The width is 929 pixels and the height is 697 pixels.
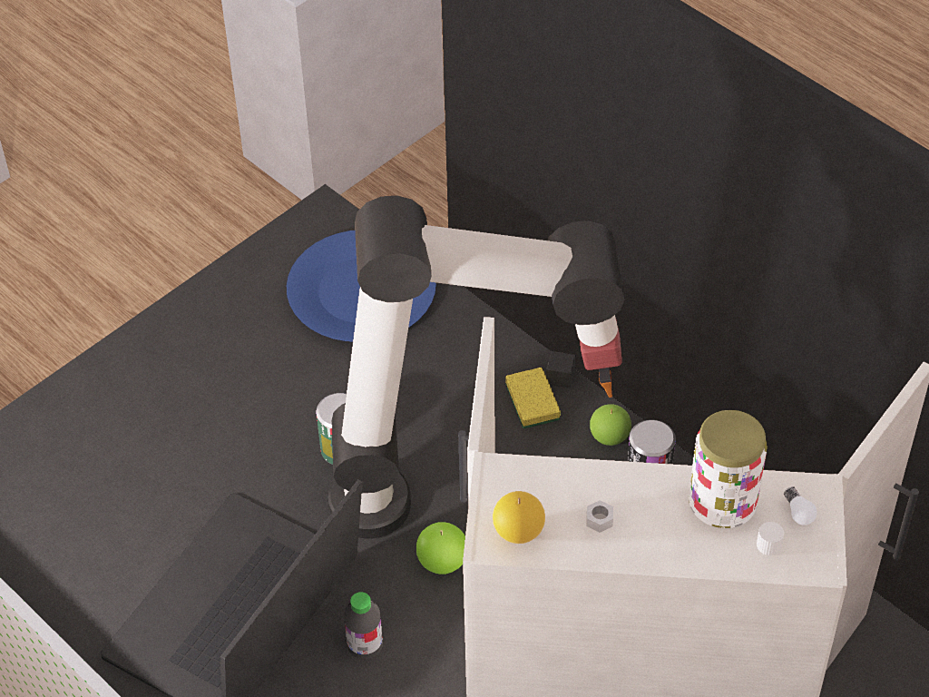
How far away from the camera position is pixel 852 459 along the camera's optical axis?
2469 mm

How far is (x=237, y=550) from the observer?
311.6 cm

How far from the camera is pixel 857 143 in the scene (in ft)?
9.83

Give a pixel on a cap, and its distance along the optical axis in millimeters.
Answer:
[770, 538], 2360 millimeters

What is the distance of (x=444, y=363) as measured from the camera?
337.0 cm

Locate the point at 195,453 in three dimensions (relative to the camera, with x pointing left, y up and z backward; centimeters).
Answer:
(44.8, -17.5, -325.5)

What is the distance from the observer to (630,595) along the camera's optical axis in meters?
2.40

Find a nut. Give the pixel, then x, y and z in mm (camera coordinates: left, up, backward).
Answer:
(602, 510), at (-171, -200, -2415)

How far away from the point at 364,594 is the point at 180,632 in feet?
1.02

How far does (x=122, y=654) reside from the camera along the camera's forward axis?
9.830ft

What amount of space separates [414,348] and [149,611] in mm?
671

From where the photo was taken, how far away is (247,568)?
10.145 feet

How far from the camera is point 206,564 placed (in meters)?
3.10

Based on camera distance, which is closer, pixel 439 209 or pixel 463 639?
pixel 463 639

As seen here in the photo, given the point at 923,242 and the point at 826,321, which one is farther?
the point at 826,321

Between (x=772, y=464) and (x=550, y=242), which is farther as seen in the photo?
(x=772, y=464)

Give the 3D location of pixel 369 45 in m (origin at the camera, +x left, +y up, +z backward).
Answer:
(0.207, 0.662, -4.276)

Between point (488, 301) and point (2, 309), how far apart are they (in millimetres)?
1084

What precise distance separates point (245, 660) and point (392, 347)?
0.50 metres
